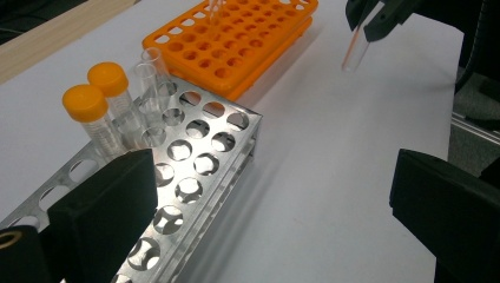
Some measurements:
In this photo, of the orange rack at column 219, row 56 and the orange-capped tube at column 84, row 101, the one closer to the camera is the orange-capped tube.
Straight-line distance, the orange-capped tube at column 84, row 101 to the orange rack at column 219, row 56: 19 cm.
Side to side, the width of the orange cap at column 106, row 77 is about 2 cm.
